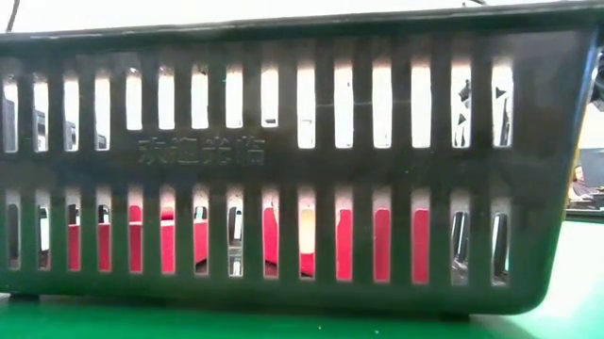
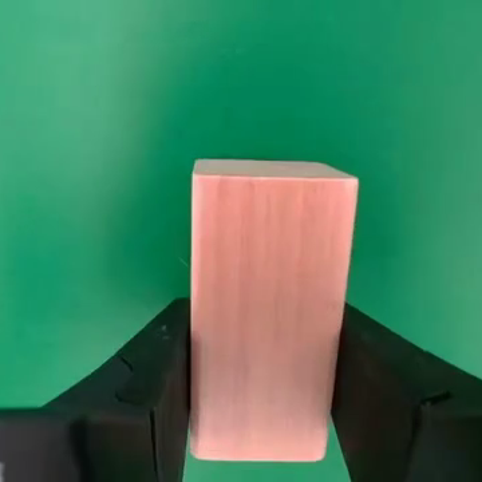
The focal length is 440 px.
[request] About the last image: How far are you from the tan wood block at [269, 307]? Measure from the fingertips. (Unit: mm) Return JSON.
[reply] {"estimate_mm": 30}
